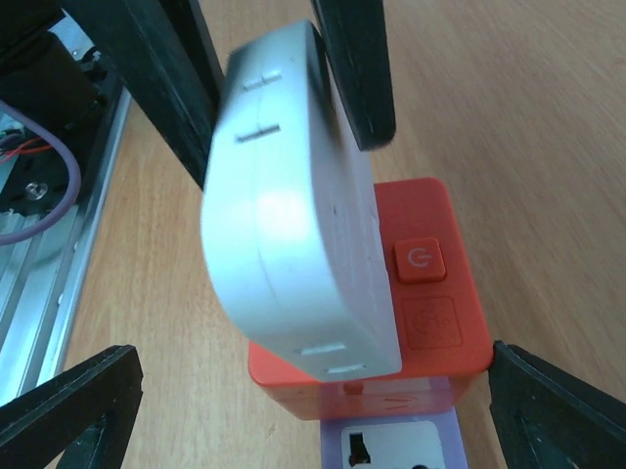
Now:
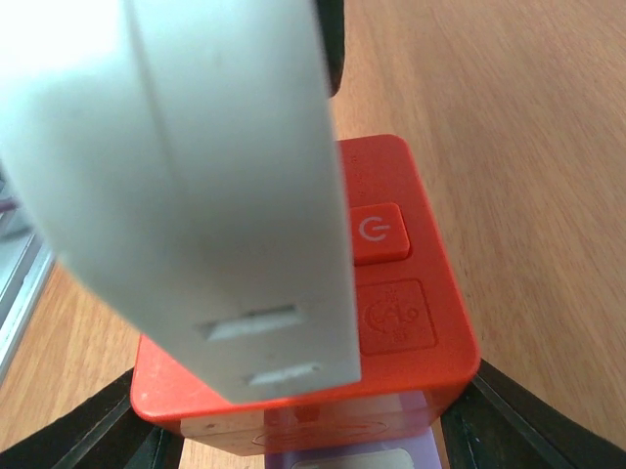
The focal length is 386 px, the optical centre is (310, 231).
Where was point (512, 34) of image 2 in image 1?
[461, 37]
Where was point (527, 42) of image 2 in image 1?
[475, 43]
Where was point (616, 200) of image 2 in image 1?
[555, 178]
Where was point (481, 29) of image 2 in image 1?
[434, 35]
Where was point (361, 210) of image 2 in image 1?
moved
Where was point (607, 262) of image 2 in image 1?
[550, 230]
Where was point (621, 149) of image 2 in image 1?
[557, 133]
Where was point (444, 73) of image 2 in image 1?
[405, 79]
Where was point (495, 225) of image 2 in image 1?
[458, 209]
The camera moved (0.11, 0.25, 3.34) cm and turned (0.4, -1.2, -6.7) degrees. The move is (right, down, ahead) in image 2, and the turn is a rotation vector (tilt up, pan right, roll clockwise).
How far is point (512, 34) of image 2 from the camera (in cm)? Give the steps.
In image 1: (461, 37)
Lens distortion: small
With the camera's turn undone = (461, 37) rotated by (-0.4, 1.2, 6.7) degrees = (492, 58)
Parallax in y = 58 - 34 = 24 px
Pixels from centre = 58 - 231 = -173 px
Depth = (focal length × move down - pixels from centre × move ahead) / parallax = (386 × 0.25 - (-173) × 3.34) / 24 = (96.5 - (-577.82)) / 24 = 674.32 / 24 = 28.1 cm
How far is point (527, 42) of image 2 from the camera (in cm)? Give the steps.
In image 1: (475, 43)
Lens distortion: small
With the camera's turn undone = (475, 43) rotated by (-0.4, 1.2, 6.7) degrees = (505, 66)
Parallax in y = 66 - 42 = 24 px
Pixels from centre = 66 - 231 = -165 px
Depth = (focal length × move down - pixels from centre × move ahead) / parallax = (386 × 0.25 - (-165) × 3.34) / 24 = (96.5 - (-551.1)) / 24 = 647.6 / 24 = 27.0 cm
